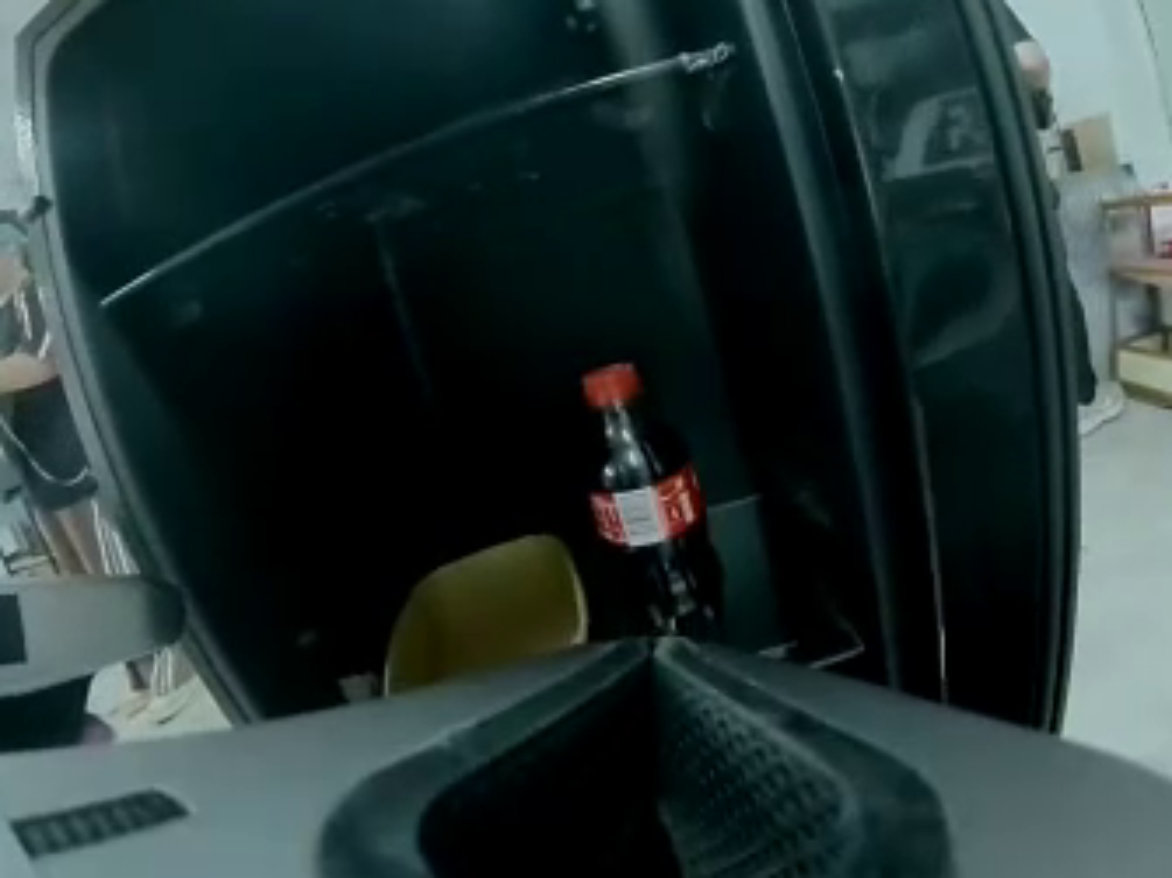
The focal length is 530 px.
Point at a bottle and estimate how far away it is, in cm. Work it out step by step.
Pixel: (645, 494)
Opposite edges: (593, 512), (699, 493)
Span in the image = √((699 − 593)² + (512 − 493)²) = 108 px
Real span ≈ 5.8 cm
Distance from the camera = focal length × real span ÷ span in the image = 530 × 5.8 ÷ 108 = 28.5 cm
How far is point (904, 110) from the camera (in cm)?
13.4
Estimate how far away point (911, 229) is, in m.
0.147
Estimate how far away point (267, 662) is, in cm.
22.7
